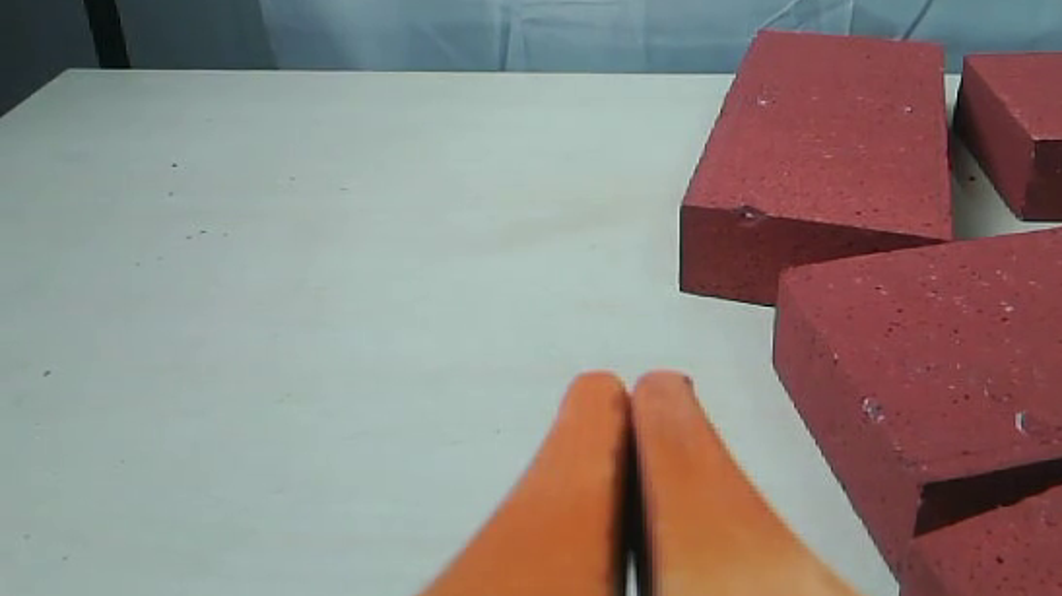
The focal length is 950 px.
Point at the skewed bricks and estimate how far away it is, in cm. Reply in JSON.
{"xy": [824, 160], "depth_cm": 47.5}
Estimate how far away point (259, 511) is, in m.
0.347
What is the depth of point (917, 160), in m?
0.472
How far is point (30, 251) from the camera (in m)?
0.494
